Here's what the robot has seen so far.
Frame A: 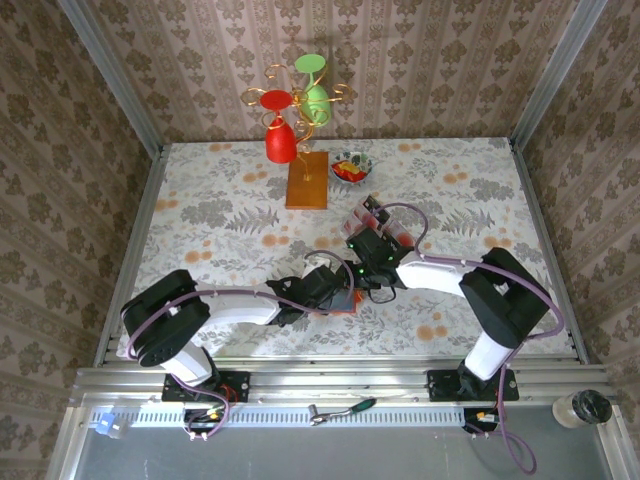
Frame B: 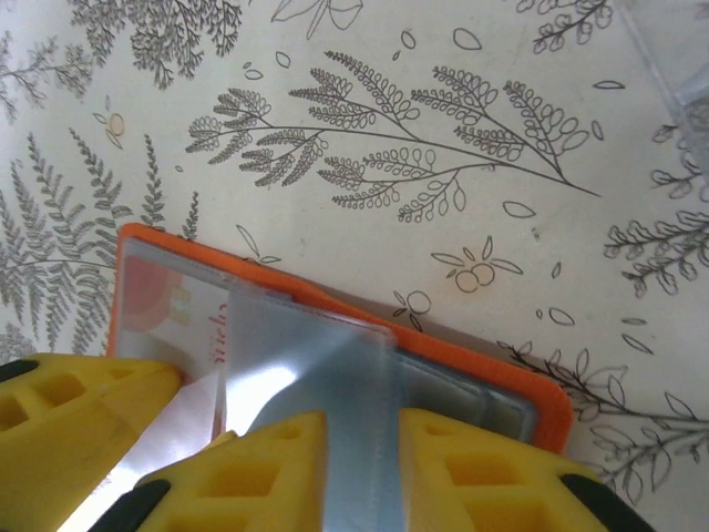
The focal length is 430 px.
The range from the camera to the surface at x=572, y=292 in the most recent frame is 8.7 centimeters.
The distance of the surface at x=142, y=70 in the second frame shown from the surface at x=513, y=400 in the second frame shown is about 14.3 centimeters.
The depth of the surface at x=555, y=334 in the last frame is 8.9 centimeters.
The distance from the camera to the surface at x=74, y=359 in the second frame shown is 12.5 centimeters.
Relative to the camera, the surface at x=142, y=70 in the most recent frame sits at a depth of 13.7 centimeters.
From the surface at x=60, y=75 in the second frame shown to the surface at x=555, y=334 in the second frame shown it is 18.6 centimeters.
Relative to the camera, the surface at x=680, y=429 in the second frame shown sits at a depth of 8.1 centimeters.
